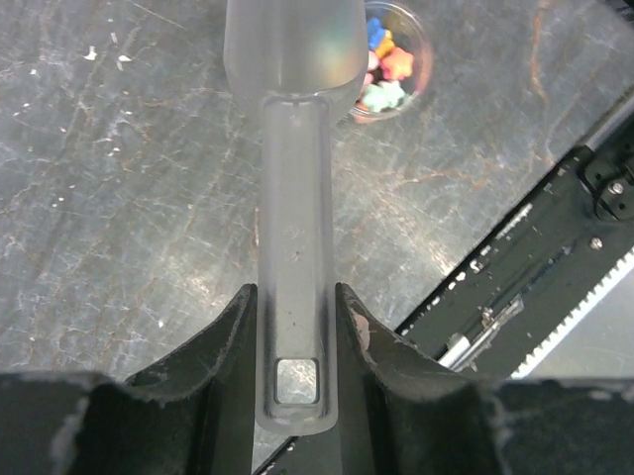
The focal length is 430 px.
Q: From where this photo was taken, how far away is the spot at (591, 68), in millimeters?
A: 404 millimeters.
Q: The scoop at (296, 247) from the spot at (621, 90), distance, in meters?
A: 0.428 meters.
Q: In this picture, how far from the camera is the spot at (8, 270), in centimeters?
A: 34.2 centimeters.
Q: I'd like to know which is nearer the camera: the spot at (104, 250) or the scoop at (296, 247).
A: The scoop at (296, 247).
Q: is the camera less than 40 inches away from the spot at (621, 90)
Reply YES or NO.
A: YES.
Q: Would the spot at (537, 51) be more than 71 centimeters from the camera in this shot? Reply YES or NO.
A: NO.
